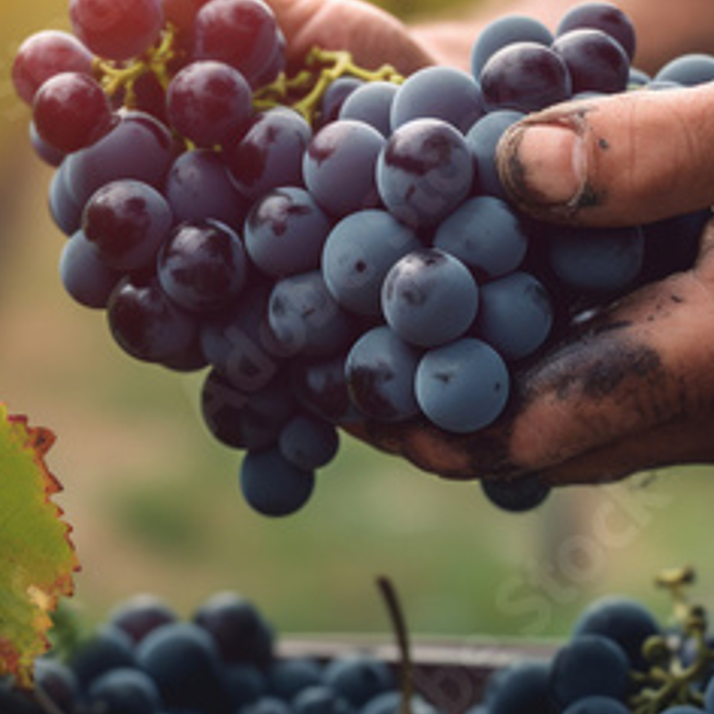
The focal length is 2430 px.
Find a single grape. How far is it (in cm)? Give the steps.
Position in the image: (425, 170)
Edges: (409, 225), (440, 122)
Apparent size = sqrt((440 - 409)^2 + (225 - 122)^2) = 108 px
Physical size: about 2.6 cm
Depth = focal length * physical size / apparent size = 2430 * 2.6 / 108 = 58.5 cm
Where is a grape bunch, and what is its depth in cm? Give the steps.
Position in the image: (322, 213)
Edges: (31, 128), (685, 267)
Apparent size = sqrt((685 - 31)^2 + (267 - 128)^2) = 669 px
Physical size: about 16.9 cm
Depth = focal length * physical size / apparent size = 2430 * 16.9 / 669 = 61.4 cm
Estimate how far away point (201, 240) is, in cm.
60.4
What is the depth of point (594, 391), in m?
0.602
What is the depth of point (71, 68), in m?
0.633
